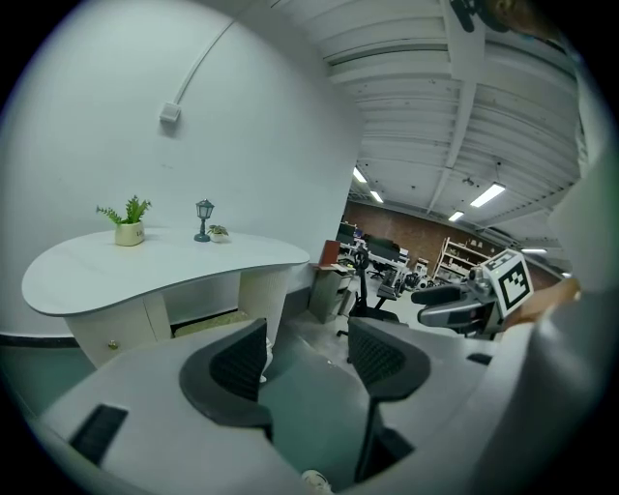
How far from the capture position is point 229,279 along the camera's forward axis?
104.5 cm

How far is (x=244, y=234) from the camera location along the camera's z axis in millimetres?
960

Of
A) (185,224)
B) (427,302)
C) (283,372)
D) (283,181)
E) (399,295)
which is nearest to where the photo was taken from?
(427,302)

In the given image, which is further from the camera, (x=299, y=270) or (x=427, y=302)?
(x=299, y=270)

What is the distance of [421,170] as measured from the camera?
9.074 ft

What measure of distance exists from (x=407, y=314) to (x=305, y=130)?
3.790 meters

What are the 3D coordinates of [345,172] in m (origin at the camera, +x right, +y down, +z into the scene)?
(0.491, -1.076, 1.914)

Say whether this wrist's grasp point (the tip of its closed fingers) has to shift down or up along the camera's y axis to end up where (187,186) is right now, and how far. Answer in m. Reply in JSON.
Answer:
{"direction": "up", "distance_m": 0.402}

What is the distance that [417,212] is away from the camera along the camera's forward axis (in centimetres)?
499.3

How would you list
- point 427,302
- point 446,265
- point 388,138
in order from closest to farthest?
point 427,302, point 388,138, point 446,265

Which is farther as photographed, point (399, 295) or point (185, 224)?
point (399, 295)

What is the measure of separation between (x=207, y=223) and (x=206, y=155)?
0.419m

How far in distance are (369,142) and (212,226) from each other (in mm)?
3177

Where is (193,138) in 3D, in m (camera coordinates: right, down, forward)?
(-0.646, -0.604, 0.560)

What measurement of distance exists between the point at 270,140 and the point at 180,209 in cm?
77.9

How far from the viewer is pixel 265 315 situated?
81.1 centimetres

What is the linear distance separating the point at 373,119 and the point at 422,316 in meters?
2.786

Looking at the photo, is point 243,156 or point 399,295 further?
point 399,295

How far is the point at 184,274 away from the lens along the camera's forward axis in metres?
0.340

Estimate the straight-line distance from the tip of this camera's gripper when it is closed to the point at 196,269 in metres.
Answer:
0.460

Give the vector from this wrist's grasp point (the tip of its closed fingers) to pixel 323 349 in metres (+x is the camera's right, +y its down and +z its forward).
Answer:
(0.131, 1.101, 1.346)

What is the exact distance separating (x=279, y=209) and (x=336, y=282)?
115.8cm

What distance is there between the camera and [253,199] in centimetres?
101.5

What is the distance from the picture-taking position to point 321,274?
6.703 ft

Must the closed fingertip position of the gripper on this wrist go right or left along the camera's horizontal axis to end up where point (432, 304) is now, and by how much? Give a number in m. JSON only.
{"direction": "right", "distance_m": 0.230}

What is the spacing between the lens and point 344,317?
2.153 metres

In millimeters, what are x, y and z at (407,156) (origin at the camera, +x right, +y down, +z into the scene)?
(1997, -1908, 2406)
